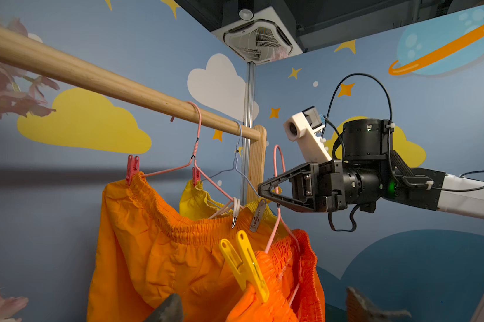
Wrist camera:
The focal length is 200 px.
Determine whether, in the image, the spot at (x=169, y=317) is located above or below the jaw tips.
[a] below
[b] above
a
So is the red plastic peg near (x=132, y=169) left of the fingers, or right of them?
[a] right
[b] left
b
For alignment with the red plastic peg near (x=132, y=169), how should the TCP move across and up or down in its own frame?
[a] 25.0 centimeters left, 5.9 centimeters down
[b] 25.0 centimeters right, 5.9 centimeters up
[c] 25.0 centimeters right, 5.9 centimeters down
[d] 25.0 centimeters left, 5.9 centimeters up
a
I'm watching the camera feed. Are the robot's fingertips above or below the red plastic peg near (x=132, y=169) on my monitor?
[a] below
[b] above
a
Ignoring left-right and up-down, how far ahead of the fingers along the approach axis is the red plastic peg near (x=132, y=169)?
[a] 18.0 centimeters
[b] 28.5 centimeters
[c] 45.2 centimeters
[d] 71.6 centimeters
b
